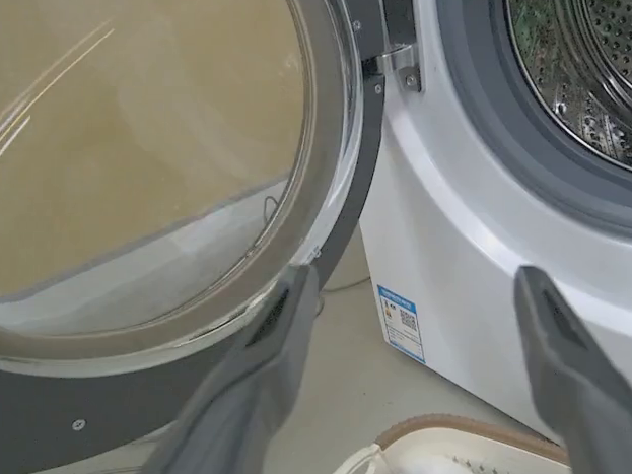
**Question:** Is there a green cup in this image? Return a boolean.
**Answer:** false

